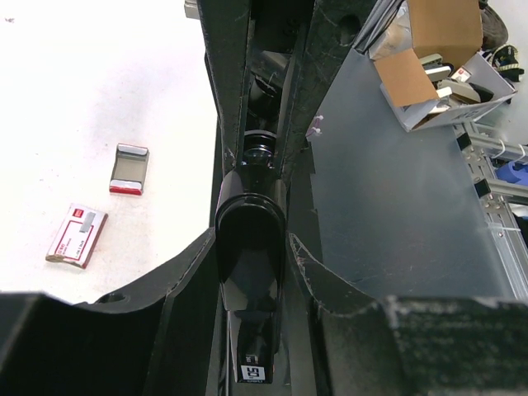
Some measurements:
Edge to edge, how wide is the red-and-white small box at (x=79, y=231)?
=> 4.2 centimeters
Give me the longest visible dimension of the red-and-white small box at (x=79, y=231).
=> 6.6 centimeters
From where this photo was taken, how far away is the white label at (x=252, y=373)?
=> 18.4 centimeters
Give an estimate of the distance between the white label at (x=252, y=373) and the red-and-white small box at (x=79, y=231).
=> 27.7 centimeters
